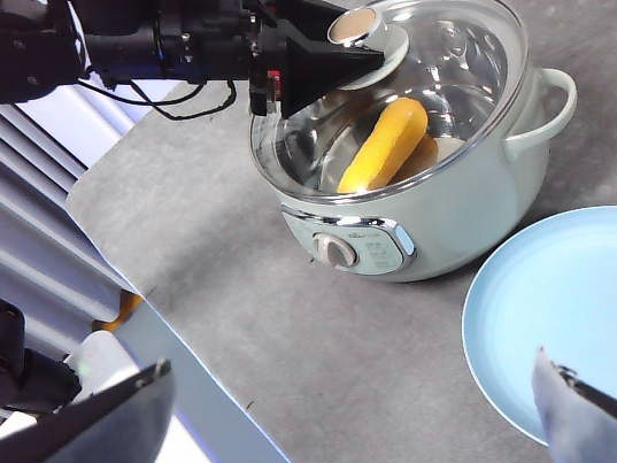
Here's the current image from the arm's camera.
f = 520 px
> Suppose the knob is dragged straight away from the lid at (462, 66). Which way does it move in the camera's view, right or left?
left
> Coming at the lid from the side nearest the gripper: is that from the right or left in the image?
left
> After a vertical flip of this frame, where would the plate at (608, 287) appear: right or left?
right
